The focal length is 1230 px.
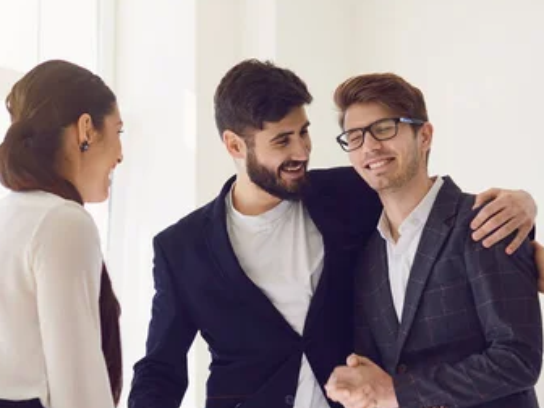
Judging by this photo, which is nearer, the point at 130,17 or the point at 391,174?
the point at 391,174

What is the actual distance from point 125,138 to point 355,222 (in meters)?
3.04

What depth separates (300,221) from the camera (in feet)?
8.74

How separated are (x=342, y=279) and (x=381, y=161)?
10.3 inches

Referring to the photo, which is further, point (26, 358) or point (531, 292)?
point (531, 292)

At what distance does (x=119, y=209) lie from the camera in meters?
5.43

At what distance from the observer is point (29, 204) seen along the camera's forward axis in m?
1.90

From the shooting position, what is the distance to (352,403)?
2.23m

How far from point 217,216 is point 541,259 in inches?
28.3

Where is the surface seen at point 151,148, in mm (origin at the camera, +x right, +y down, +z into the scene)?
(-520, -240, 5360)

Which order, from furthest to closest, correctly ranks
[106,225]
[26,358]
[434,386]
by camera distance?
[106,225], [434,386], [26,358]

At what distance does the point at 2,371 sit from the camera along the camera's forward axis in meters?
1.83

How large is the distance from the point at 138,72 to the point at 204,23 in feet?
1.27

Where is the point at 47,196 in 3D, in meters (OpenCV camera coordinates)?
(-0.34, -0.01, 1.91)

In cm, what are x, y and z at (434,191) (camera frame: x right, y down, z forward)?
(33, -2, 250)

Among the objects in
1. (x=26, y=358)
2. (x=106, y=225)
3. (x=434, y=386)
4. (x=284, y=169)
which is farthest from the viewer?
(x=106, y=225)

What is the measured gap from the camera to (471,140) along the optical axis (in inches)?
212

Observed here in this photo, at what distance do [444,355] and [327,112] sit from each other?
11.0 feet

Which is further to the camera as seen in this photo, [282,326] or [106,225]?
[106,225]

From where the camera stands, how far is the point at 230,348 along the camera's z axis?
256 cm

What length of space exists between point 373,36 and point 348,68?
199 mm

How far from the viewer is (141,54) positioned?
5.49 meters

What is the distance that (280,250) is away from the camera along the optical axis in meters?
2.63
